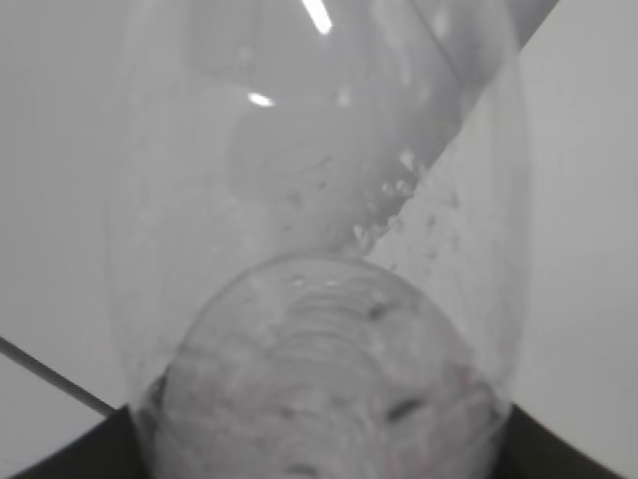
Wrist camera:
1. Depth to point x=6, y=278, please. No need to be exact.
The camera is 0.27 metres from point x=6, y=278.
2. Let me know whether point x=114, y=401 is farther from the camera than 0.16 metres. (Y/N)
Y
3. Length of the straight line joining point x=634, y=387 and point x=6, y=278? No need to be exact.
Just about 0.31 metres.
